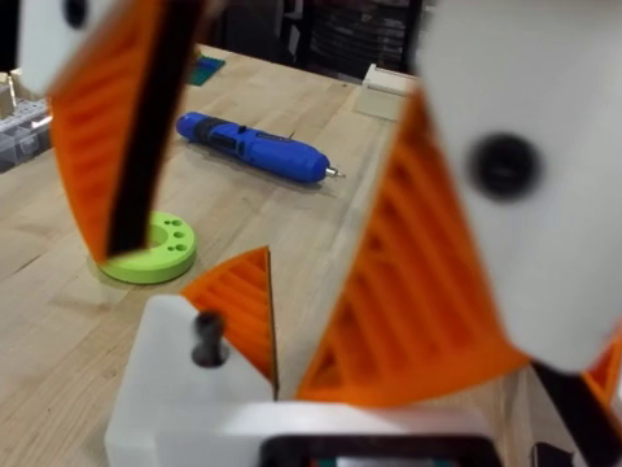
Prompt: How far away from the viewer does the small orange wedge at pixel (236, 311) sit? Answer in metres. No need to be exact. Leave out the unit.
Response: 0.18

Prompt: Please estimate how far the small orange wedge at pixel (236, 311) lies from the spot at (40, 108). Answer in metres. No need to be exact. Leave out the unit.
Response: 0.50

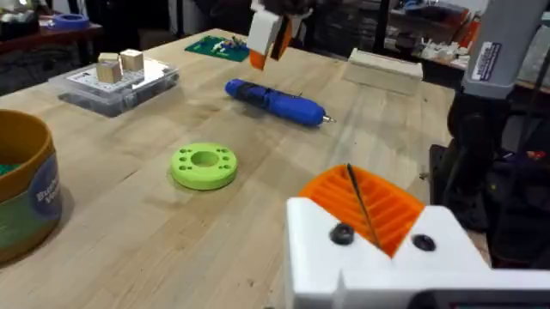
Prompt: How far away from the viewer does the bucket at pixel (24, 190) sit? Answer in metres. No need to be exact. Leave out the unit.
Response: 0.26

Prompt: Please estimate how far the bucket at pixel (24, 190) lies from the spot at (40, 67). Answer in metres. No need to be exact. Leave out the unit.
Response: 2.54

